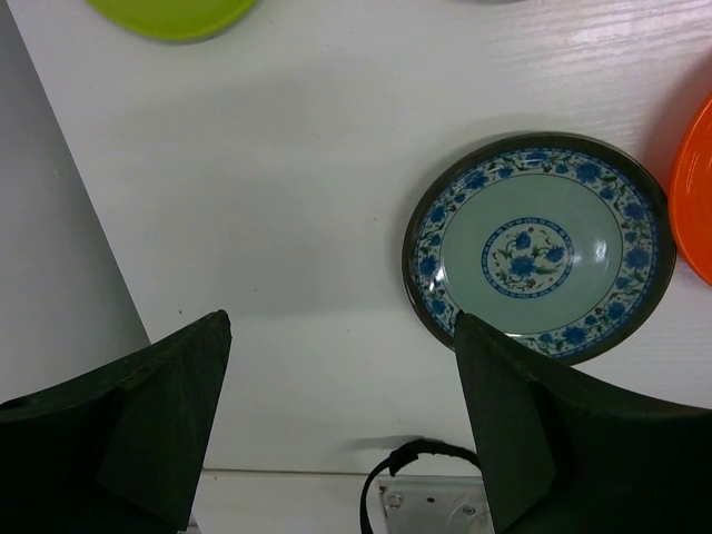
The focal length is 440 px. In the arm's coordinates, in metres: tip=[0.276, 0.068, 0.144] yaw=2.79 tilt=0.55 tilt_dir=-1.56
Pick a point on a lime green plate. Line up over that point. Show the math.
Lime green plate: pixel (159, 19)
Spot straight below the gripper: (394, 221)
Error right in the picture ≈ -0.132 m
Error up in the picture ≈ 0.115 m
Picture right, in the arm's axes = (cos(yaw), sin(yaw)) = (cos(2.79), sin(2.79)) = (-0.939, 0.344)
Picture up, in the arm's axes = (-sin(yaw), cos(yaw)) = (-0.344, -0.939)
Move = error right · picture right + error up · picture up = -0.132 · (-0.939, 0.344) + 0.115 · (-0.344, -0.939) = (0.084, -0.153) m
New position = tip + move = (0.276, 0.068) + (0.084, -0.153) = (0.360, -0.085) m
Distance to move = √(0.084² + (-0.153)²) = 0.175 m
Lined up before the move (within 0.02 m)? 0.175 ≥ 0.02, so no
